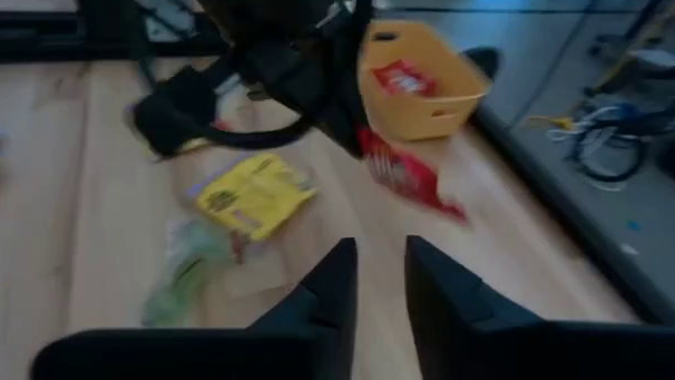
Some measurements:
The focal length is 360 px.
range to the spot at x=33, y=132 = 309mm
the spot at x=584, y=48 vs the spot at x=608, y=241 depth delta = 2497mm
shallower of the spot at x=619, y=224 and the spot at x=119, y=77 = The spot at x=119, y=77
